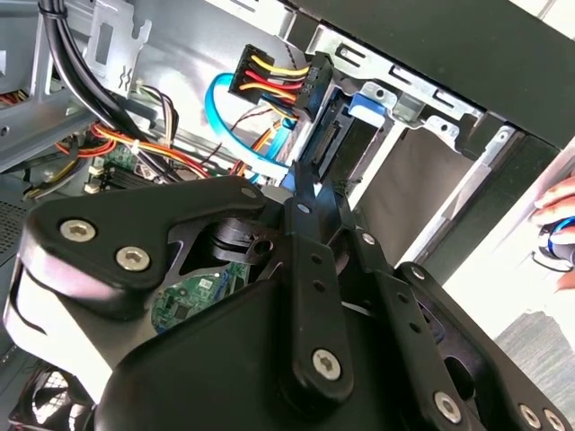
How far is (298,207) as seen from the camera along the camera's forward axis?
0.121m

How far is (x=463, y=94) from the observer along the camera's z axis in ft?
0.479

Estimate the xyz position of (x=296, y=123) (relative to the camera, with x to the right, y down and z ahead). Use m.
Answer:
(0.006, -0.053, 0.210)

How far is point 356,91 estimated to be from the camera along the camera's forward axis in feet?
0.532

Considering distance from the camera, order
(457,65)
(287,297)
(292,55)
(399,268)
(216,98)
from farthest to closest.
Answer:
(216,98) > (292,55) > (457,65) > (399,268) > (287,297)

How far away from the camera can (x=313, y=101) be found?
0.140 meters

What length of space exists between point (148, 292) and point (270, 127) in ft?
0.687

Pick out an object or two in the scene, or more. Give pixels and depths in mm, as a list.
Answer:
- disk [334, 148]: 181 mm
- power connector [313, 87]: 138 mm

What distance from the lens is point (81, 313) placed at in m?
0.066

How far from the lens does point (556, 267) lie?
392 mm

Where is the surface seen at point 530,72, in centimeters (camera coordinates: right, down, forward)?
(9.8, -5.7, 14.1)

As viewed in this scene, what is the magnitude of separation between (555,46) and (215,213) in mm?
146

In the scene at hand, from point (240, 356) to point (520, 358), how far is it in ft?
6.838

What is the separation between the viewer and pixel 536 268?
1.317 ft

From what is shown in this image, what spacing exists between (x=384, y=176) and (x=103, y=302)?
288mm

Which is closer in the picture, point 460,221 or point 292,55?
point 460,221

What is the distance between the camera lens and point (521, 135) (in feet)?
0.514

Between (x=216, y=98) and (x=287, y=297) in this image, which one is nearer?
(x=287, y=297)
